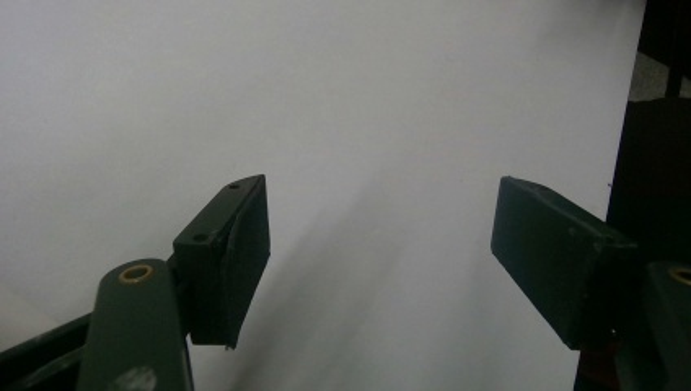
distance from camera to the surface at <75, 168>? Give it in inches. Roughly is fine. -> Around 5 in.
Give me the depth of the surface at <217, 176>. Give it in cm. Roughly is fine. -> Around 14 cm.
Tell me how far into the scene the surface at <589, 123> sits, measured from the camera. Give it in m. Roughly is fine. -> Around 0.20 m.
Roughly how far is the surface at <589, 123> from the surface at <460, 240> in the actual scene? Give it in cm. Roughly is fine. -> Around 12 cm.
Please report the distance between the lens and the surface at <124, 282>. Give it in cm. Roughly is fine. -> Around 6 cm.
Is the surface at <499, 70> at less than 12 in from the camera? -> Yes.
